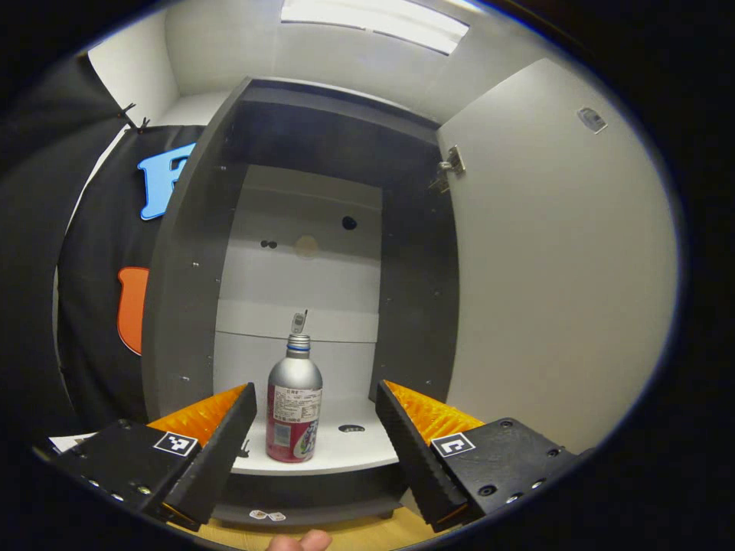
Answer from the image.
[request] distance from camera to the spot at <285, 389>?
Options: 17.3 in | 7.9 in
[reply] 7.9 in
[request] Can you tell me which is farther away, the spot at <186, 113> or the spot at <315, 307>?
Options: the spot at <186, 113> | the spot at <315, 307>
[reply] the spot at <186, 113>
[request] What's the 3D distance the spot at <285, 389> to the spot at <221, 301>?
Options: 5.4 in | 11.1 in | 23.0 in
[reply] 11.1 in
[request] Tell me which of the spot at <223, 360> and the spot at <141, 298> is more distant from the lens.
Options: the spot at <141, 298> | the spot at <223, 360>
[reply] the spot at <141, 298>
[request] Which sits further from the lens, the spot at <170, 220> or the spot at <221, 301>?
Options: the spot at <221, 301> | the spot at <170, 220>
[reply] the spot at <221, 301>
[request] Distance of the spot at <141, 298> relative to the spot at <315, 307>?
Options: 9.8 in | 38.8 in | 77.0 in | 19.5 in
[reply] 19.5 in
